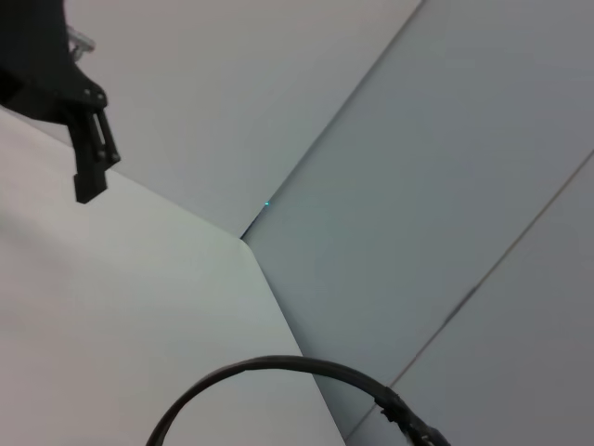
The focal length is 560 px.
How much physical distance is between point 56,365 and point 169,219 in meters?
0.381

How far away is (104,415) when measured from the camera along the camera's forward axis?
1.234ft

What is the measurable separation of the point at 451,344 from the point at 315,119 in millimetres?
402

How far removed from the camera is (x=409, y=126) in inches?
27.60

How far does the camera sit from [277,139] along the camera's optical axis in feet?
2.672

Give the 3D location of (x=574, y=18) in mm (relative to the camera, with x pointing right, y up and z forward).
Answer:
(276, 210, 578)

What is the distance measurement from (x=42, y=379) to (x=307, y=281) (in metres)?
0.412

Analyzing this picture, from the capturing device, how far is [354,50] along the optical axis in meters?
0.780

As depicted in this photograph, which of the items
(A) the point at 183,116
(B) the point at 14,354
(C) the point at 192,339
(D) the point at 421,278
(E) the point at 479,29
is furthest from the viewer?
(A) the point at 183,116

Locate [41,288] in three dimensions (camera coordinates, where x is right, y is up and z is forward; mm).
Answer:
(-205, -50, 444)

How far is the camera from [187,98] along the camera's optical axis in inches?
29.37

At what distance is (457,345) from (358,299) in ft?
0.484

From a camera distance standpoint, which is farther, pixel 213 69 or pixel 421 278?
pixel 213 69

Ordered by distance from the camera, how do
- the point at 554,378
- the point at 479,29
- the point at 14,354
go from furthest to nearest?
the point at 479,29 → the point at 554,378 → the point at 14,354

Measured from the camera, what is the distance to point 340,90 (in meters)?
0.804

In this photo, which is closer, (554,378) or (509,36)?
(554,378)

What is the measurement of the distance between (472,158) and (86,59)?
0.469 metres

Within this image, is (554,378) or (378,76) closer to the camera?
(554,378)

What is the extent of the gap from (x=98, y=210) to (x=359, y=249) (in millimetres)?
306

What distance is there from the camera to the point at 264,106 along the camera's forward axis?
0.783 meters

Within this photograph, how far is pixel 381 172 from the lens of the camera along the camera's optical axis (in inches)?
27.89

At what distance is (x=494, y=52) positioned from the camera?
643 millimetres

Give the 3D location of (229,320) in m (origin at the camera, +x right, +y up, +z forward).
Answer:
(-0.081, -0.105, 0.618)
